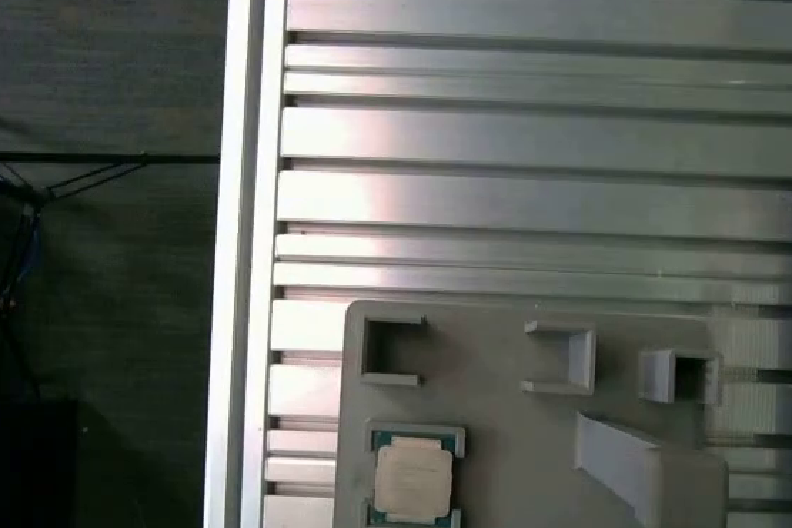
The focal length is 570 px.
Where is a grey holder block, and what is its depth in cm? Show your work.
Location: (677, 488)
Edges: (637, 517), (660, 444)
Size in the image = √((660 − 637)² + (517 − 444)²) = 77 px
Real size ≈ 2.9 cm
Distance from the camera = focal length × real size / size in the image = 570 × 2.9 / 77 = 21.5 cm
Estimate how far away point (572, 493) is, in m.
0.337
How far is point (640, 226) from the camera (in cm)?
34.8
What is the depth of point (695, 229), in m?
0.348
